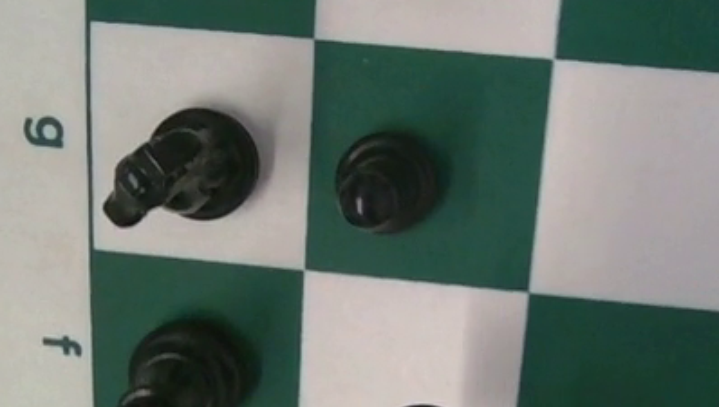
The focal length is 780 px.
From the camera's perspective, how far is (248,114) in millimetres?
127

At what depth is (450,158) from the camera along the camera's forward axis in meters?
0.122

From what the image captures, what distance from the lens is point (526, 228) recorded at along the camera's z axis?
0.122m

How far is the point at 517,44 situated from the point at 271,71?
0.039m

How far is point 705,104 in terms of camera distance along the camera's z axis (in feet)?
0.375

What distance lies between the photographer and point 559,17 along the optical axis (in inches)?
4.57

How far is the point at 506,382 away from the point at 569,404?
0.011 metres

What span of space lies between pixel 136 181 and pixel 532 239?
0.060m

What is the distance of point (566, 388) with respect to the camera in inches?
4.93

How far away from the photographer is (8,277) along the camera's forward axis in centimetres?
13.9

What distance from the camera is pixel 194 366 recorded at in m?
0.126

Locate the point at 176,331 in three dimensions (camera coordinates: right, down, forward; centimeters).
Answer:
(-3.0, 2.1, 13.0)

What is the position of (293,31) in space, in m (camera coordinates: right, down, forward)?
(-0.010, -0.026, 0.123)

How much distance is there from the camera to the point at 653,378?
0.402 ft

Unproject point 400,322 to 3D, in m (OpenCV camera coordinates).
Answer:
(0.007, 0.020, 0.128)

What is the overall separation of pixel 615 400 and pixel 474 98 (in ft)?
0.180

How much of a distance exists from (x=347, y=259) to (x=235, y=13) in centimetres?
4.3

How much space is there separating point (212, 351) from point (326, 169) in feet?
0.116
